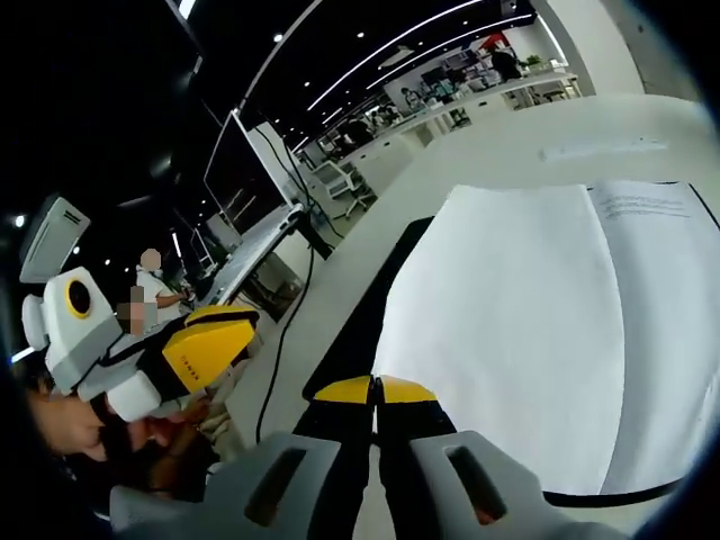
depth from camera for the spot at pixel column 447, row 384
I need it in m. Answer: The spot at pixel column 447, row 384 sits about 0.153 metres away.
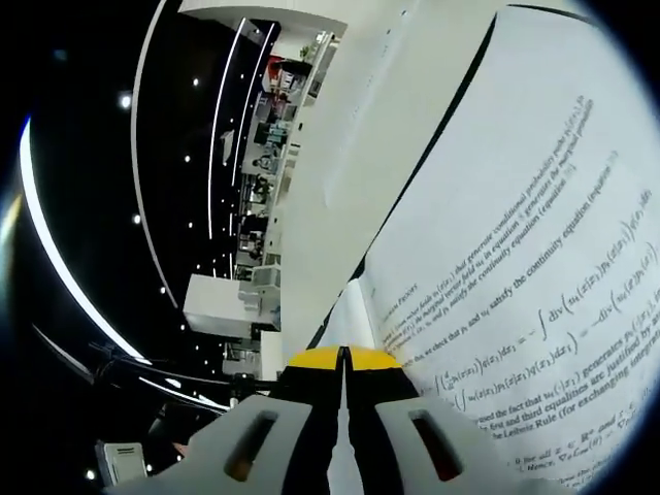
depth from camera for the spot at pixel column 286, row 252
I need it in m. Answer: The spot at pixel column 286, row 252 sits about 0.638 metres away.
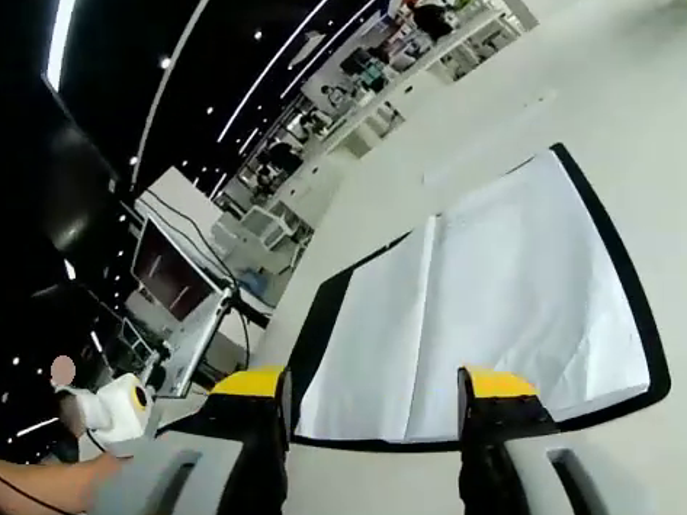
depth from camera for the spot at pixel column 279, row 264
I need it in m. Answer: The spot at pixel column 279, row 264 sits about 3.710 metres away.
